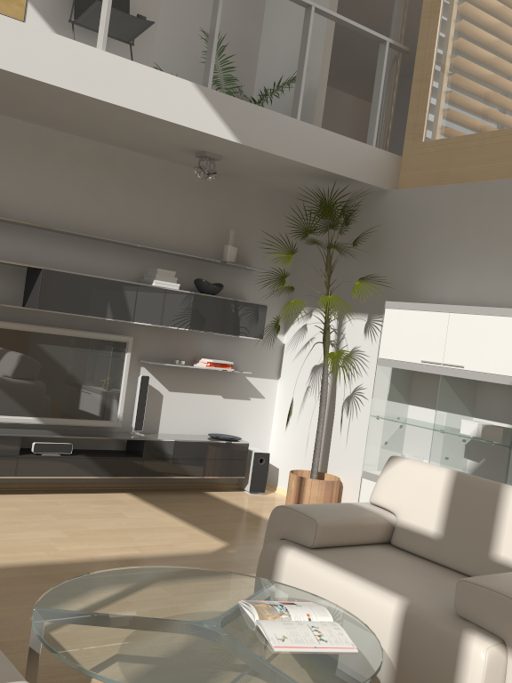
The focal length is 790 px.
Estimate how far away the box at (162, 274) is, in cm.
634.0
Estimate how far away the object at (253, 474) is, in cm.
700.6
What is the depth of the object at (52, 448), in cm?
580.4
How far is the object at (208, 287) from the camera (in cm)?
661.2
